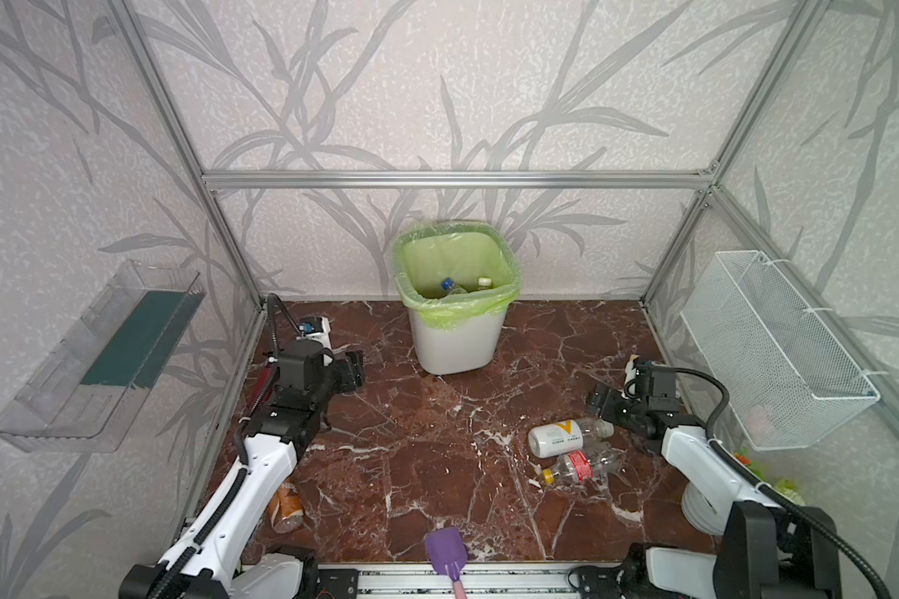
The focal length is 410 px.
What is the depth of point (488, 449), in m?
0.93
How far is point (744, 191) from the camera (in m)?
0.91
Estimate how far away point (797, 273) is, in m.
0.77
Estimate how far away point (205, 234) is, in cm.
102.3
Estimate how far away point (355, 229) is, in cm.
110.1
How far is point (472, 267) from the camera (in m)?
1.06
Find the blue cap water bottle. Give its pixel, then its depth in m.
(449, 283), 1.060 m
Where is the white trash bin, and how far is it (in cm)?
(469, 346), 105.8 cm
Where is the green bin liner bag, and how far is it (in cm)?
(451, 274), 108.1 cm
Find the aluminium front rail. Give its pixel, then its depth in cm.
(388, 593), 76.5 cm
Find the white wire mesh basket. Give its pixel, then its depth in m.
(801, 395), 0.619 m
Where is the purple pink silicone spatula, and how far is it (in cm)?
(448, 551), 78.8 cm
